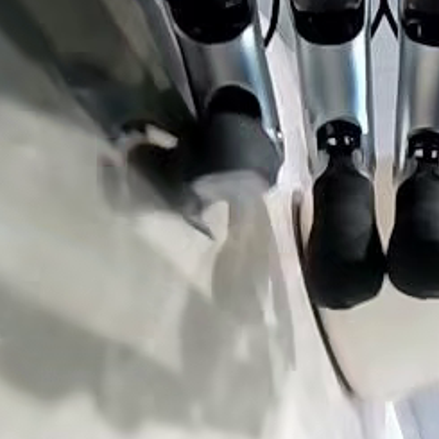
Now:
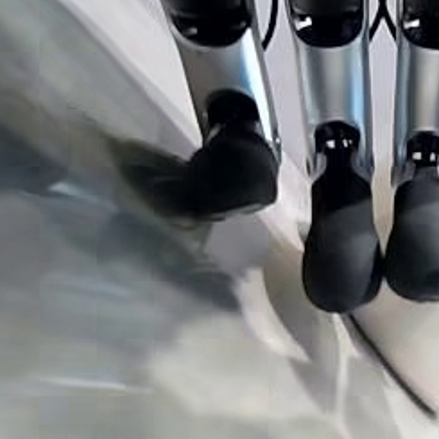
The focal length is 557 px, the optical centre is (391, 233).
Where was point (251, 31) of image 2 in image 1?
on the gripper
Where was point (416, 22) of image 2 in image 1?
on the gripper
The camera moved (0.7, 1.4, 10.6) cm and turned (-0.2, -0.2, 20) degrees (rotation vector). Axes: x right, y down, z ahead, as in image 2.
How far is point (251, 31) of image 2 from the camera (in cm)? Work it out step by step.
In image 1: it moves with the camera, so can't triangulate
Depth ≈ 12.4 cm
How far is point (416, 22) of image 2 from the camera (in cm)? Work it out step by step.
In image 1: it moves with the camera, so can't triangulate
Depth ≈ 12.3 cm
